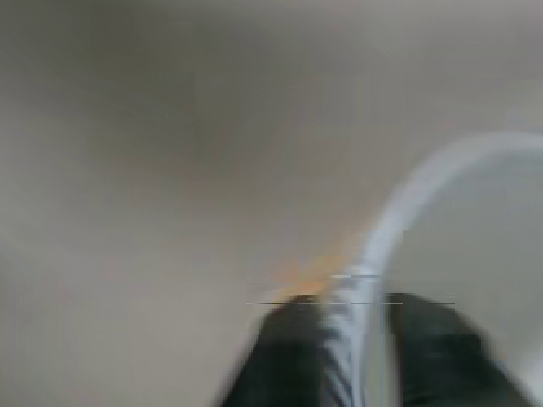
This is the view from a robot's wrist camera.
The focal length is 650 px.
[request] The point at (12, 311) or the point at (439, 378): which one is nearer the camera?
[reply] The point at (439, 378).
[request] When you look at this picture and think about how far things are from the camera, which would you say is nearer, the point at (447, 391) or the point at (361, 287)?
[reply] The point at (447, 391).
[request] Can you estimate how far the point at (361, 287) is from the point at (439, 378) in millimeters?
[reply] 25 millimetres.
